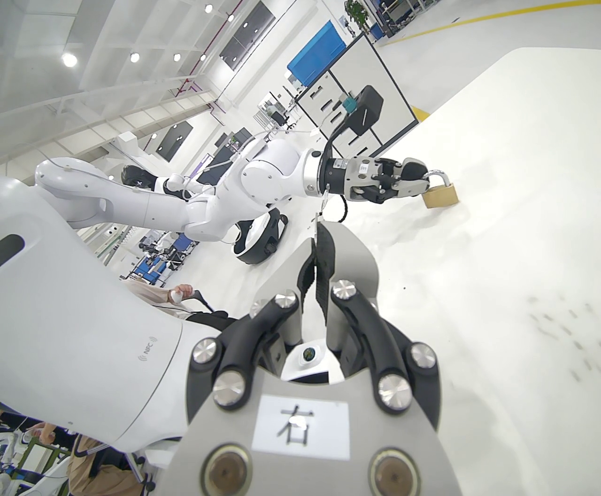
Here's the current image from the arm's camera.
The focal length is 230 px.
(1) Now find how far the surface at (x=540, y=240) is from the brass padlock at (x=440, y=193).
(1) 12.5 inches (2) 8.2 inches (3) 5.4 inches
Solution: (3)
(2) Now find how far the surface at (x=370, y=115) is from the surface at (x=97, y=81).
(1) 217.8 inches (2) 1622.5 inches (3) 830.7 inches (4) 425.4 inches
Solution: (1)
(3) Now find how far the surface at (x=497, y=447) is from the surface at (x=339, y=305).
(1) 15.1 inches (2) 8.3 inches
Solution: (2)
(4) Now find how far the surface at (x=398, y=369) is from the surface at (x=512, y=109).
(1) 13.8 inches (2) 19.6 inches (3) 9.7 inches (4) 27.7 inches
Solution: (2)
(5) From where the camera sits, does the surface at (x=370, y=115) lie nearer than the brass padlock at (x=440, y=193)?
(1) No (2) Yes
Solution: (2)
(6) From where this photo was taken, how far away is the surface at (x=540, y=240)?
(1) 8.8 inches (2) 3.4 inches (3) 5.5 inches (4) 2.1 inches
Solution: (1)
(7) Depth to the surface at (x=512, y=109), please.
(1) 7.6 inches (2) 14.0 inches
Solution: (2)
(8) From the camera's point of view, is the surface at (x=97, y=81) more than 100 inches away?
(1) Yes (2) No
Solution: (1)
